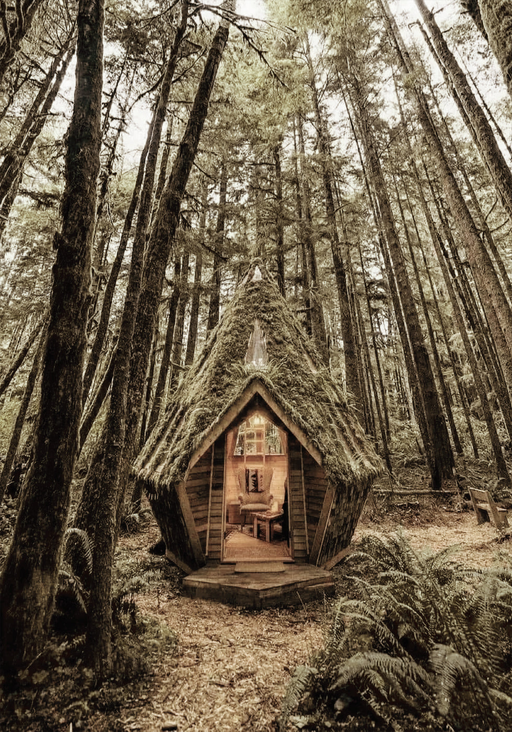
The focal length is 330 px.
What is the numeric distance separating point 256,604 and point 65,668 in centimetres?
270

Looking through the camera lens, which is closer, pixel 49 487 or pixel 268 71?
pixel 49 487

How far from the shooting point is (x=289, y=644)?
148 inches

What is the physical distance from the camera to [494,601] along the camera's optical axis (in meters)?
3.17

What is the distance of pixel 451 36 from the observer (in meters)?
8.75

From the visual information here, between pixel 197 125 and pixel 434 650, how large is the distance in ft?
22.0

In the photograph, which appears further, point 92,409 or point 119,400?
point 92,409

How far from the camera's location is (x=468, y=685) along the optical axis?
2537mm

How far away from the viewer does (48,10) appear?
201 inches

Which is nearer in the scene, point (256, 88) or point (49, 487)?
point (49, 487)

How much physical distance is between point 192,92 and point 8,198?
4757 millimetres

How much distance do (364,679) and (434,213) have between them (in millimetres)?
23068

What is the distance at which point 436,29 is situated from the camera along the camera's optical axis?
21.9 feet

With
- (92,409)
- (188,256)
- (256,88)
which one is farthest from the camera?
(188,256)

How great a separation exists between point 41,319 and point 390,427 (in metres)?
17.5

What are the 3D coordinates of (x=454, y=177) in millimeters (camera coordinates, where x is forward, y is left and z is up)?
(7285, -4414, 4193)

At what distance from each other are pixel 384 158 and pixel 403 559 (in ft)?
41.5

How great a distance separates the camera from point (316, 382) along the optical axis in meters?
6.76

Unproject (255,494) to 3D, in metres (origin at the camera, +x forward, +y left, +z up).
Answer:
(9.47, 0.01, -3.71)

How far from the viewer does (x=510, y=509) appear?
876 centimetres

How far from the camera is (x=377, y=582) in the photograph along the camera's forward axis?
4.93 m

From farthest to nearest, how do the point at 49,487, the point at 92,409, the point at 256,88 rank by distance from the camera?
1. the point at 256,88
2. the point at 92,409
3. the point at 49,487

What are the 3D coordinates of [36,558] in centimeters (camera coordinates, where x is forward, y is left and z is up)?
(270, 181, -159)
